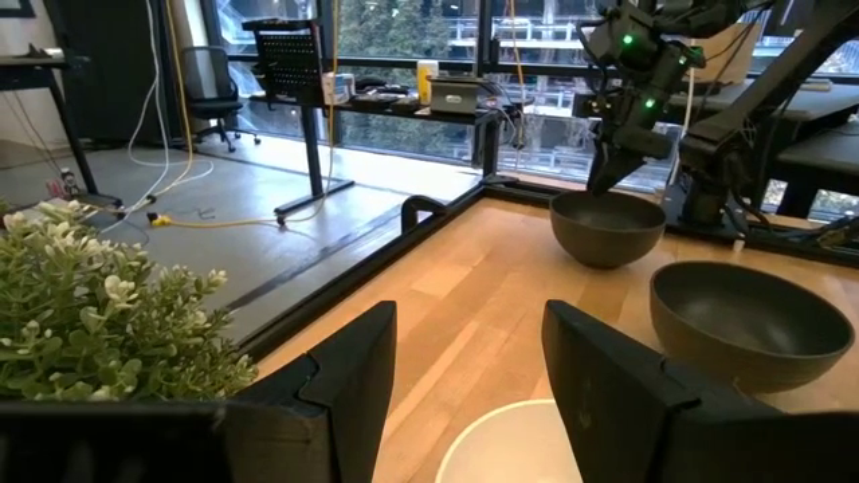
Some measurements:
[INFO] tool tip to the white bowl seen at (517, 443): 19 cm
